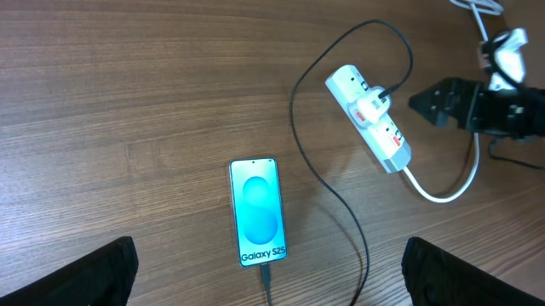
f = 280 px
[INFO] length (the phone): 0.144 m
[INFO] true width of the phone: 0.070 m
